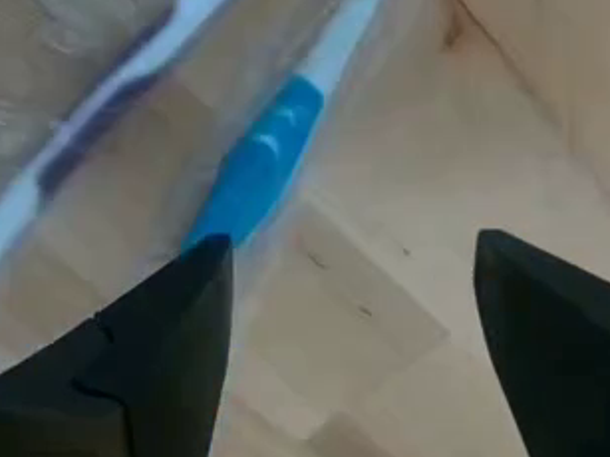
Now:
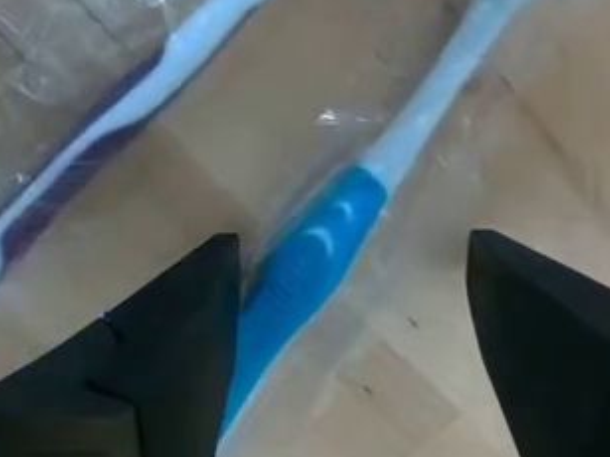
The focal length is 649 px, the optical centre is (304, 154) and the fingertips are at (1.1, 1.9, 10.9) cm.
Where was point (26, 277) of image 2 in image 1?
[62, 208]
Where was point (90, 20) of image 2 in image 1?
out of view
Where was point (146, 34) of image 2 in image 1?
out of view
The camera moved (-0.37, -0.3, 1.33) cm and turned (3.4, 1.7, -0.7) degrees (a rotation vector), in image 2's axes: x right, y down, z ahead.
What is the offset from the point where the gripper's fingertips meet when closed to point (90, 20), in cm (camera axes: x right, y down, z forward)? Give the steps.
Match in image 1: out of view, so can't triangulate
Estimated depth ~ 10.2 cm
Right of the camera = (x - centre x) * depth / focal length = (90 - 304) * 10.2 / 649 = -3.4 cm
Down from the camera = (y - centre y) * depth / focal length = (20 - 154) * 10.2 / 649 = -2.1 cm
Offset = (right, down, depth) - fingertips = (-3.4, -2.1, 10.2) - (1.1, 1.9, 10.9) = (-4.5, -4.0, -0.7) cm
Between the fingers? no
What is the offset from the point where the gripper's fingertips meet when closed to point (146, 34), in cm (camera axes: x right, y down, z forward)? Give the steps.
Match in image 1: out of view, so can't triangulate
Estimated depth ~ 10.2 cm
Right of the camera = (x - centre x) * depth / focal length = (146 - 304) * 10.2 / 649 = -2.5 cm
Down from the camera = (y - centre y) * depth / focal length = (34 - 154) * 10.2 / 649 = -1.9 cm
Offset = (right, down, depth) - fingertips = (-2.5, -1.9, 10.2) - (1.1, 1.9, 10.9) = (-3.6, -3.8, -0.7) cm
Between the fingers? no
